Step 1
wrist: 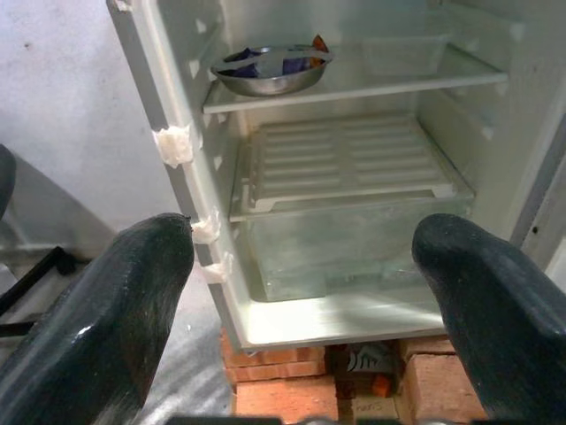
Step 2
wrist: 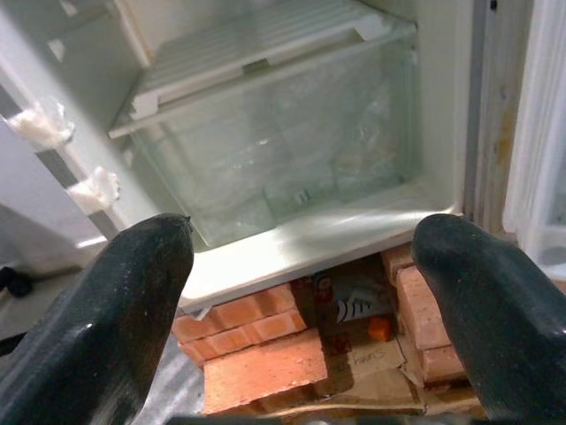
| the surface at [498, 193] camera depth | 39.5 centimetres |
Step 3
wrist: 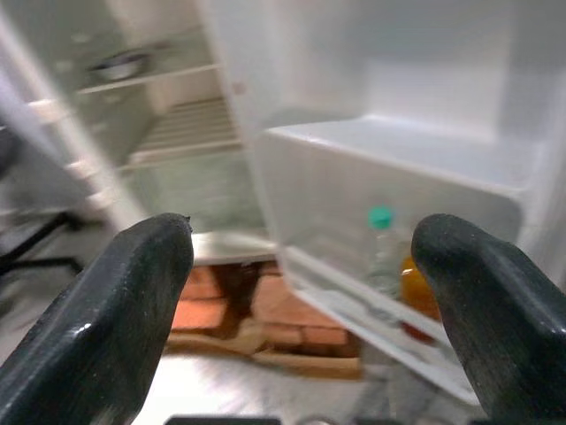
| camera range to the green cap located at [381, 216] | 46.0 centimetres |
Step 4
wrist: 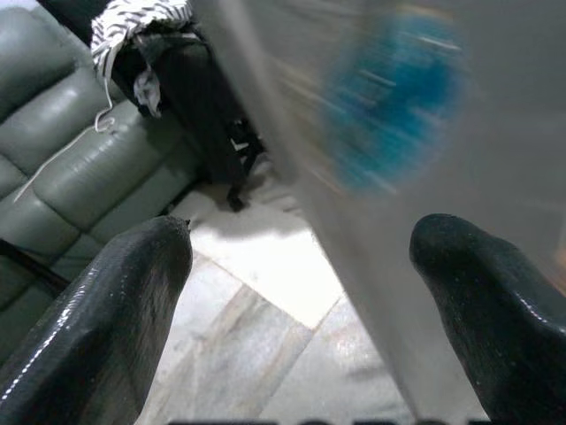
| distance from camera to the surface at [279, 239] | 113.4 centimetres |
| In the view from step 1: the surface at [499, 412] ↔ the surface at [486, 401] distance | 0.4 centimetres |
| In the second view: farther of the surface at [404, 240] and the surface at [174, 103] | The surface at [404, 240] |
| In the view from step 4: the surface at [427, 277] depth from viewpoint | 9.3 centimetres |
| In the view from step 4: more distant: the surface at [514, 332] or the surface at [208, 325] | The surface at [208, 325] |
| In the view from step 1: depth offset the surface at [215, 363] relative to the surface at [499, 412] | 79.6 centimetres |
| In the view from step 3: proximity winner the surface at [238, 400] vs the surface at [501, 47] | The surface at [501, 47] |
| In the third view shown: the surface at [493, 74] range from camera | 30.2 centimetres |
